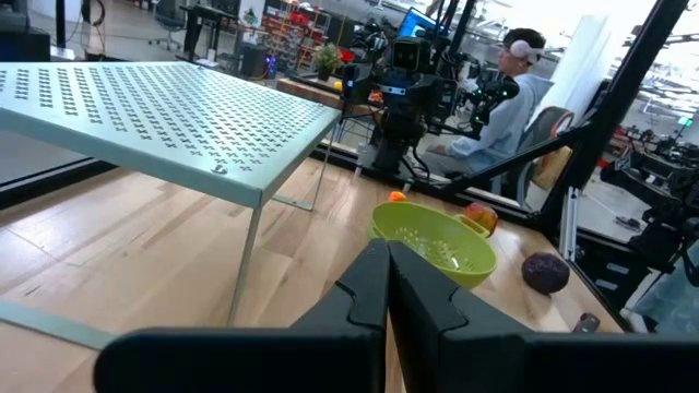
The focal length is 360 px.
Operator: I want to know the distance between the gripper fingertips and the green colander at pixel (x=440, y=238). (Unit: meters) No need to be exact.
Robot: 0.37 meters
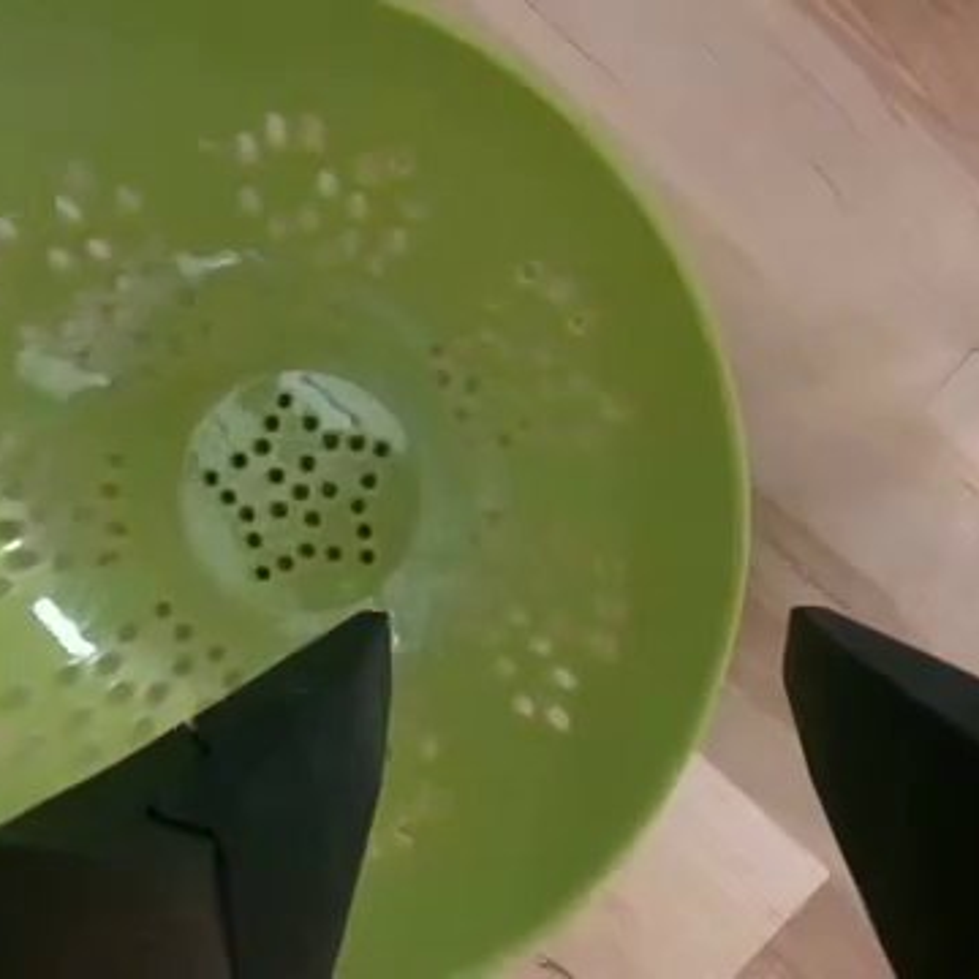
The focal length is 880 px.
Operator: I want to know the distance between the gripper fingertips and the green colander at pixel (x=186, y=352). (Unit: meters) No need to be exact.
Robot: 0.11 meters
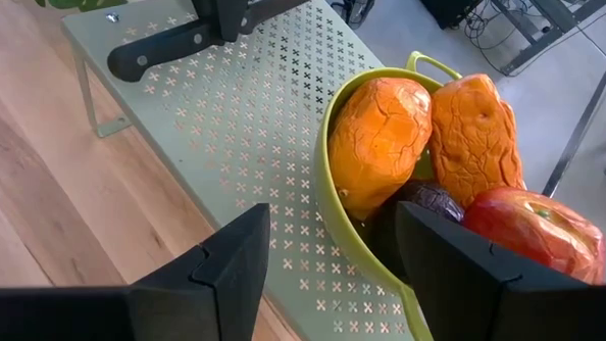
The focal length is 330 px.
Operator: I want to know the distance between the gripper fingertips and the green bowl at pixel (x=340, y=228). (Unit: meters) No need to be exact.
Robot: 0.06 meters
